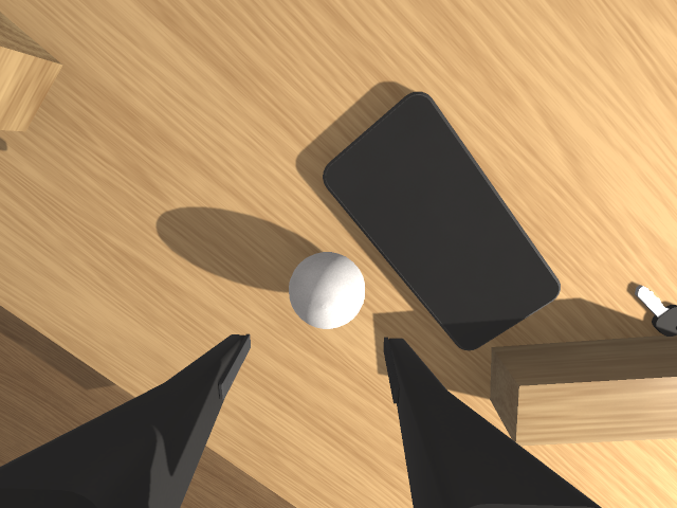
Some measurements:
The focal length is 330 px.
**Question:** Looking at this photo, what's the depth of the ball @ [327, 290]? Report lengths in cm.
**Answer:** approximately 16.6 cm

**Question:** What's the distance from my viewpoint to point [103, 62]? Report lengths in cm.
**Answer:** approximately 17.7 cm

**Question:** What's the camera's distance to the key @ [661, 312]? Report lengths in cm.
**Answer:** approximately 20.3 cm

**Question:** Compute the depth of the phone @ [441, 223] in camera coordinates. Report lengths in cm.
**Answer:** approximately 18.7 cm

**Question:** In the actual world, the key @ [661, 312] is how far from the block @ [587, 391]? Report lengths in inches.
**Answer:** approximately 3.0 in

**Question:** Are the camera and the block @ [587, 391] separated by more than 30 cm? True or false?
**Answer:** false

